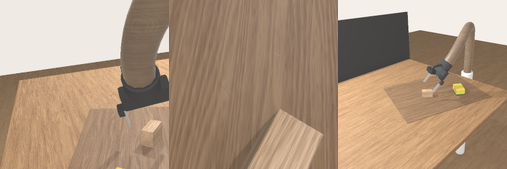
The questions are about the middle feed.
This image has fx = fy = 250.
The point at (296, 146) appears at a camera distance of 136 millimetres.
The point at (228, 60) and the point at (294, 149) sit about 90 millimetres from each other.
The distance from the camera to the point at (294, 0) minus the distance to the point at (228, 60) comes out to 32 millimetres.
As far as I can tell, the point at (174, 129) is 169 millimetres from the camera.
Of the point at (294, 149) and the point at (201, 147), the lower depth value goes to the point at (294, 149).
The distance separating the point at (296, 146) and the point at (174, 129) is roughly 85 millimetres.
